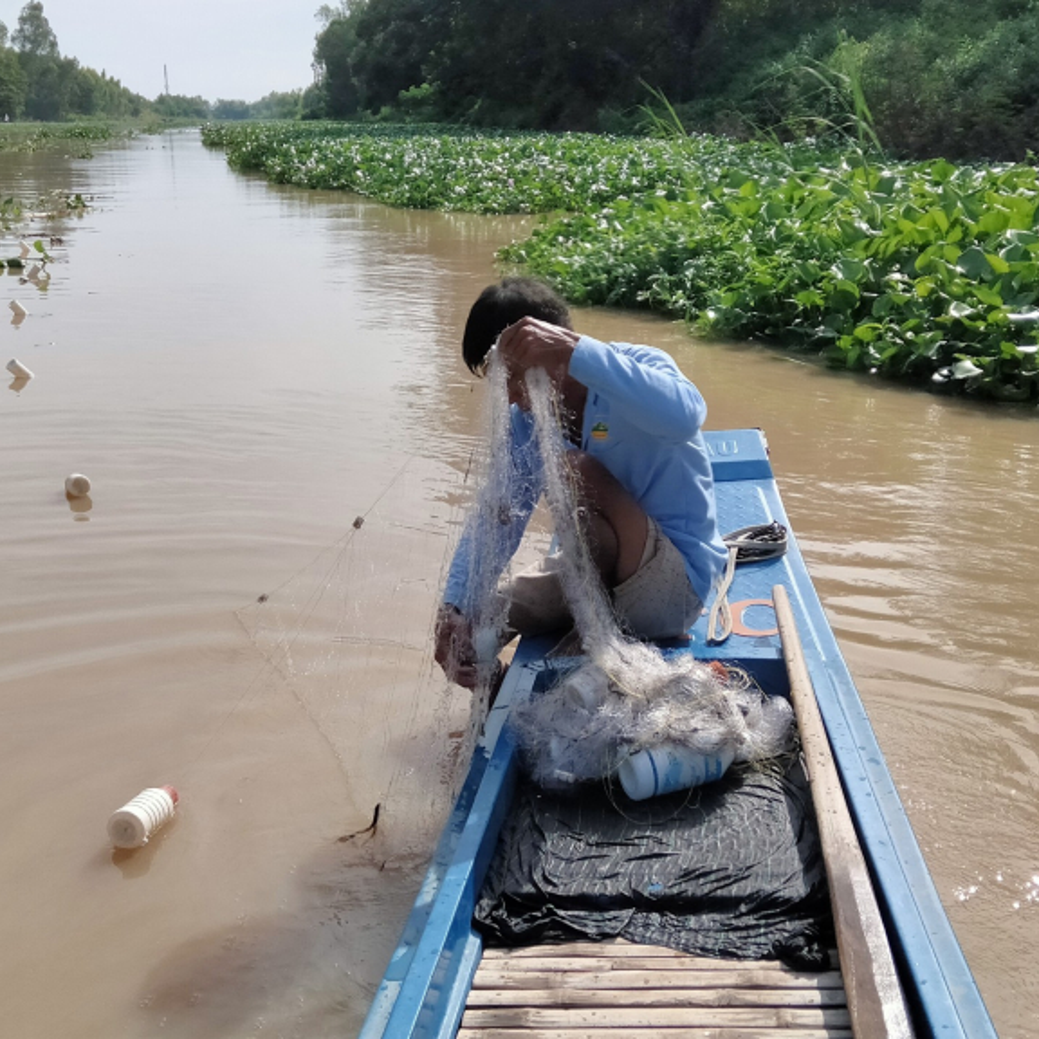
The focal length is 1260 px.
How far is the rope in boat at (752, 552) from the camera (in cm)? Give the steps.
Opposite edges: (784, 524), (707, 639)
True size ~ 38.9 cm
Size in the image = sqrt((784 - 707)**2 + (639 - 524)**2) = 138 px
Distance = focal length * true size / size in the image = 1260 * 38.9 / 138 = 355.2 cm
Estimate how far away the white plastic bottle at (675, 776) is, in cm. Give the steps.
Opposite edges: (619, 780), (733, 752)
True size ~ 23.1 cm
Size in the image = sqrt((733 - 619)**2 + (780 - 752)**2) = 117 px
Distance = focal length * true size / size in the image = 1260 * 23.1 / 117 = 248.8 cm
